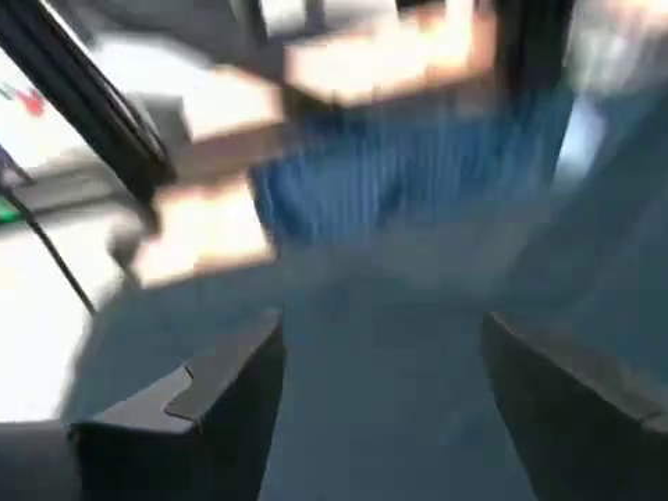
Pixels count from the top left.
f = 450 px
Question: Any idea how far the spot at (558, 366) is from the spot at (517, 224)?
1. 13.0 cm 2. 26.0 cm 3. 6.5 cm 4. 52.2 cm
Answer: 2.

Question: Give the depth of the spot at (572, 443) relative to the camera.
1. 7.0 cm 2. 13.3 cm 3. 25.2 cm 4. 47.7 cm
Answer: 1.

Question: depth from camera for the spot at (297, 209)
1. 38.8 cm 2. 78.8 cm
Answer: 1.

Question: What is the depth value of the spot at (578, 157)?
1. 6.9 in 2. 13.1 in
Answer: 2.

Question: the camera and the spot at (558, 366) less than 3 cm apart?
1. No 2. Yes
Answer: 1.

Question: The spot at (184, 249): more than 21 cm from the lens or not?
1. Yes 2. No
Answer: 1.

